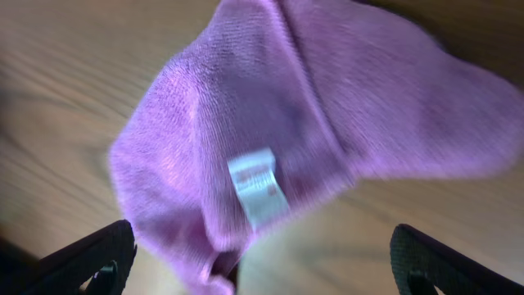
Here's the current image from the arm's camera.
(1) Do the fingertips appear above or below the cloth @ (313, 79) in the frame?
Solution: below
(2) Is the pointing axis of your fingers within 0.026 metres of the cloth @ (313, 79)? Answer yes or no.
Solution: no
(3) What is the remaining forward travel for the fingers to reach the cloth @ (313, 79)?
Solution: 8.5 centimetres
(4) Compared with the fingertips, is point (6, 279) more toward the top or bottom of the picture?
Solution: bottom
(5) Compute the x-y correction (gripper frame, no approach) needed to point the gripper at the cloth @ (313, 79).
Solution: right 3.1 centimetres, then up 4.3 centimetres
